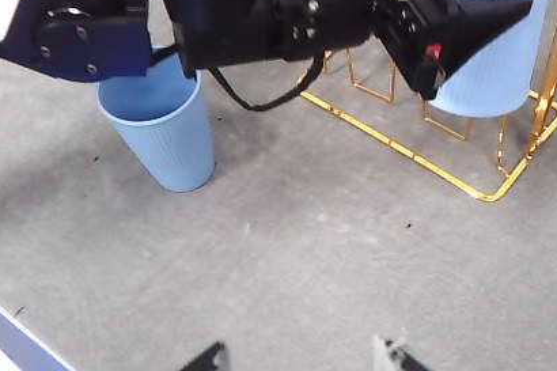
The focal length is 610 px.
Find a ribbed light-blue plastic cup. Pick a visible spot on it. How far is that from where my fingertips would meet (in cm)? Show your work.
Where the fingertips would meet: at (311, 356), depth: about 13.4 cm
Ribbed light-blue plastic cup: at (158, 135), depth: about 46.7 cm
Ahead = object depth - fingertip depth = 46.7 - 13.4 = 33.3 cm
Right of the fingertips: about -11.7 cm
Down from the fingertips: about -10.5 cm
Distance = sqrt(ahead^2 + right^2 + down^2) = sqrt(33.3^2 + (-11.7)^2 + (-10.5)^2) = 36.8 cm
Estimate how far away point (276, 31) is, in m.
0.320
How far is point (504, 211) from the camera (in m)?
0.511
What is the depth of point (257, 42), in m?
0.322
